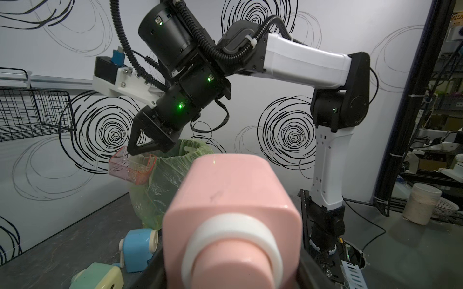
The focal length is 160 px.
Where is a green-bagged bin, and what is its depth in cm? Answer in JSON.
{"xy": [152, 196], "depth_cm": 38.7}
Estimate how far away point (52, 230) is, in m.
0.509
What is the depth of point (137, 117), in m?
0.232
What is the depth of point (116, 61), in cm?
23.2
